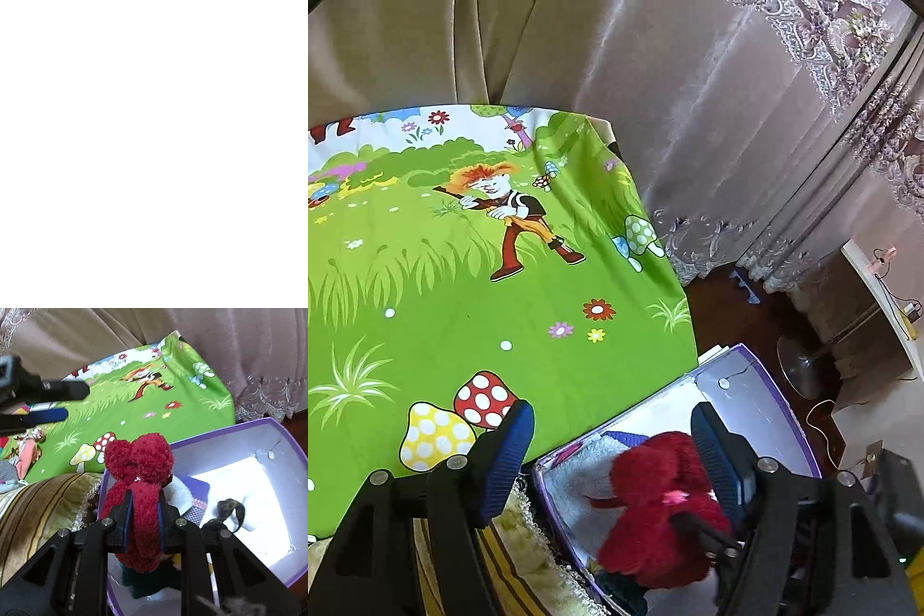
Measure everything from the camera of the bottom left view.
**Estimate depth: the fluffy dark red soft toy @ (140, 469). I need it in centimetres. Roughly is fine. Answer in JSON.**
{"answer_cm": 13}

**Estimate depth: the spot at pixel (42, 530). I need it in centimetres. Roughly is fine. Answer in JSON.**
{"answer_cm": 12}

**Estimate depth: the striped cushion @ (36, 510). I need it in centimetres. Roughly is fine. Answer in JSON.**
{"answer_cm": 13}

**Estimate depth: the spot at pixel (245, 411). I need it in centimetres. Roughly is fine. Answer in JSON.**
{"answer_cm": 76}

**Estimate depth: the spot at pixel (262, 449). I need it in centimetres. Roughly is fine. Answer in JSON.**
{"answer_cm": 24}

